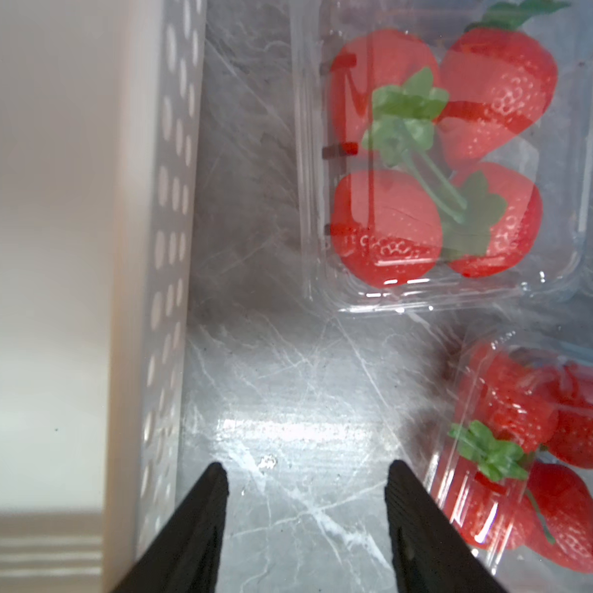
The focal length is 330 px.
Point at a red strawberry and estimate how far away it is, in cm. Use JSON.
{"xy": [386, 221], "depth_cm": 10.8}
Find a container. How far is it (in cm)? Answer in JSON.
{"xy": [445, 122], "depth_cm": 10.5}
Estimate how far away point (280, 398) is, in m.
0.147
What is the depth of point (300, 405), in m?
0.149
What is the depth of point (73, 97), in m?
0.120
